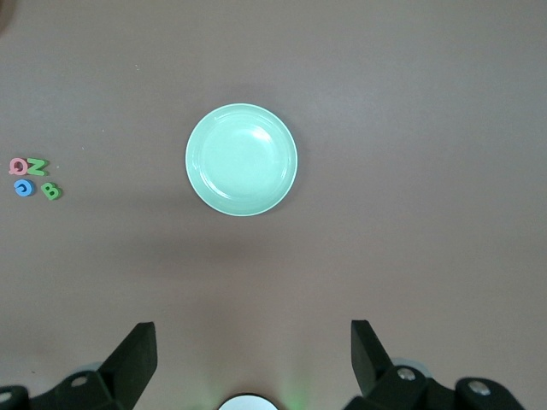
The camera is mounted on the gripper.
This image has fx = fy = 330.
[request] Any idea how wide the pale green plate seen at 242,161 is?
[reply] 19.8 centimetres
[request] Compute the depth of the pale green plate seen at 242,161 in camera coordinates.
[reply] 60.5 centimetres
